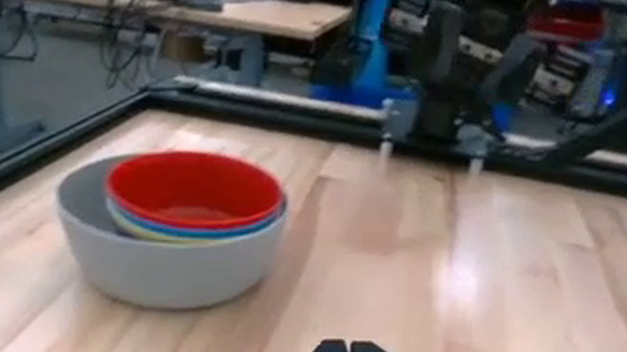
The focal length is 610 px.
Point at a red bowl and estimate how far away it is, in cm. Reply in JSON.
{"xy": [197, 190], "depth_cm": 46.7}
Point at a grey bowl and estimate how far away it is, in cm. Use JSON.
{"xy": [154, 274], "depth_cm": 37.1}
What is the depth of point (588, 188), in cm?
70.4
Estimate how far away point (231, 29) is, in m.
1.976
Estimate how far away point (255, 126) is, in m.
0.761
